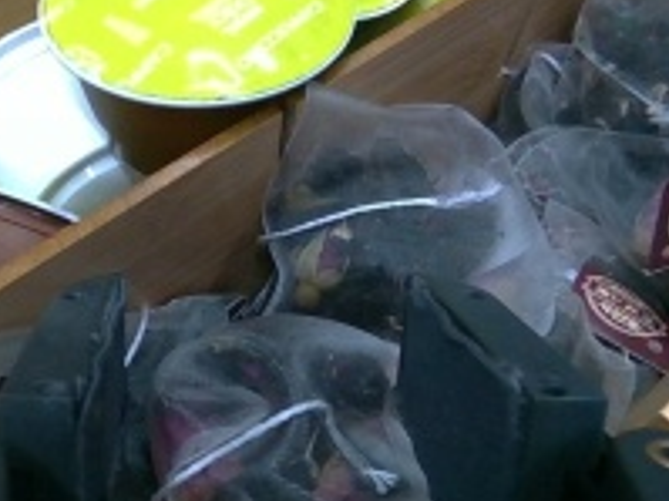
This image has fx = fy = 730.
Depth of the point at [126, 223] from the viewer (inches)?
Its depth is about 4.1 in.
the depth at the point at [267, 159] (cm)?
Somewhere near 12.3 cm.
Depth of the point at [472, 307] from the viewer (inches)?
It's 3.4 in away.
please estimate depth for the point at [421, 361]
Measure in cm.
Somewhere near 8.7 cm.
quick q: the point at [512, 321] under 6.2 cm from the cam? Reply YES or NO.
NO
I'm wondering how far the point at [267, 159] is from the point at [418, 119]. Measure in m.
My estimate is 0.026 m.
